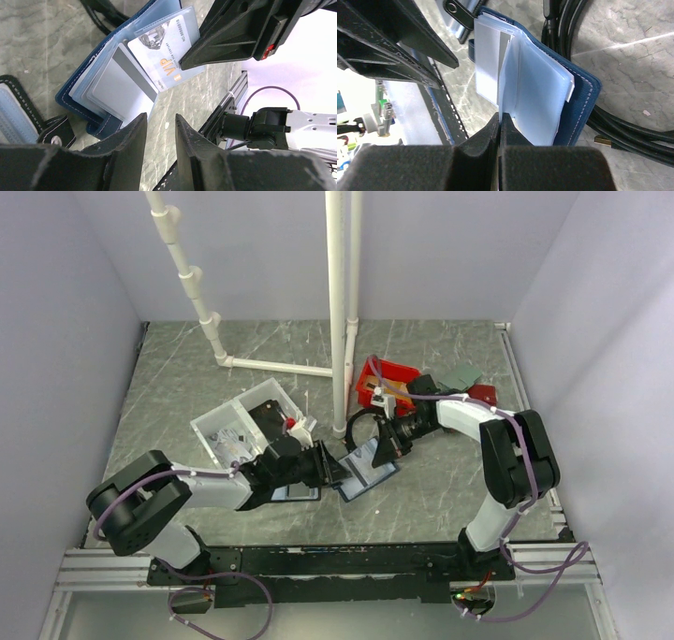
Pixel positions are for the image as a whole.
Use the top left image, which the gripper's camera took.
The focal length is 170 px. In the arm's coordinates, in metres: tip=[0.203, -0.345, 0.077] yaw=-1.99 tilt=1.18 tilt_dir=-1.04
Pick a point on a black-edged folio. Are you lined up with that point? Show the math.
Black-edged folio: at (17, 107)
Where the gripper would land if it went straight down: (129, 113)
Gap right in the image ≈ -0.084 m
Gap up in the image ≈ 0.011 m
Image right, in the arm's axes = (cos(yaw), sin(yaw)) = (cos(-1.99), sin(-1.99)) = (-0.407, -0.913)
Image up, in the arm's axes = (-sin(yaw), cos(yaw)) = (0.913, -0.407)
Move = gap right × image right + gap up × image up = -0.084 × (-0.407, -0.913) + 0.011 × (0.913, -0.407) = (0.044, 0.072) m
New position = tip + move = (0.203, -0.345) + (0.044, 0.072) = (0.247, -0.273) m
Length of the move = √(0.044² + 0.072²) = 0.084 m
Lined up (within 0.02 m)? 0.084 ≥ 0.02, so no
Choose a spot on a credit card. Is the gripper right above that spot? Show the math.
Credit card: at (163, 51)
Where the gripper would land if it went straight down: (129, 113)
Gap right in the image ≈ 0.017 m
Gap up in the image ≈ 0.060 m
Image right, in the arm's axes = (cos(yaw), sin(yaw)) = (cos(-1.99), sin(-1.99)) = (-0.407, -0.913)
Image up, in the arm's axes = (-sin(yaw), cos(yaw)) = (0.913, -0.407)
Move = gap right × image right + gap up × image up = 0.017 × (-0.407, -0.913) + 0.060 × (0.913, -0.407) = (0.048, -0.040) m
New position = tip + move = (0.203, -0.345) + (0.048, -0.040) = (0.251, -0.385) m
Length of the move = √(0.048² + (-0.040)²) = 0.062 m
Lined up (within 0.02 m)? 0.062 ≥ 0.02, so no
